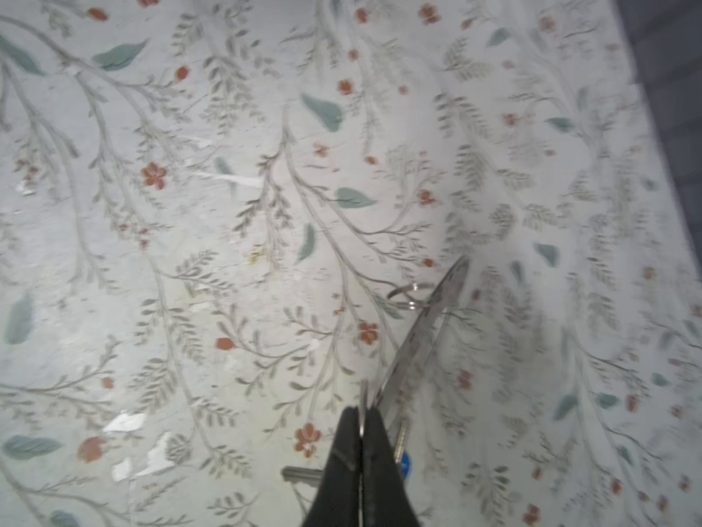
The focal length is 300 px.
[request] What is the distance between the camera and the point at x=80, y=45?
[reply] 17.0 cm
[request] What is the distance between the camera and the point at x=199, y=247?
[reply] 18.4 cm
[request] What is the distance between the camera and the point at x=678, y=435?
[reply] 30.5 cm
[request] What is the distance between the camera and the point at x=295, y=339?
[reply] 19.7 cm
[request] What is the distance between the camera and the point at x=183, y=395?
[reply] 17.9 cm
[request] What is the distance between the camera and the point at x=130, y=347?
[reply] 17.2 cm
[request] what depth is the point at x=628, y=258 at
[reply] 29.3 cm
